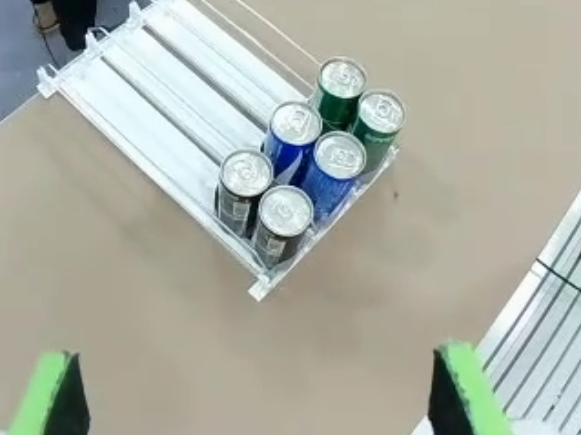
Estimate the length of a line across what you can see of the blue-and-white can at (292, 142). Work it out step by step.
True size ~ 4.8 cm
Opposite edges: (266, 132), (312, 151)
Size in the image = sqrt((312 - 266)**2 + (151 - 132)**2) = 50 px
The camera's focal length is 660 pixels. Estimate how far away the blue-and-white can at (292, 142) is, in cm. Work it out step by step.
Distance = focal length * true size / size in the image = 660 * 4.8 / 50 = 63.4 cm
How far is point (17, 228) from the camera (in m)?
0.706
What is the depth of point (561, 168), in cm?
82.2
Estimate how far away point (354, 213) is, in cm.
76.0
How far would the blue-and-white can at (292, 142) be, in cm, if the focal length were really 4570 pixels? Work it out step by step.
Distance = focal length * true size / size in the image = 4570 * 4.8 / 50 = 438.7 cm
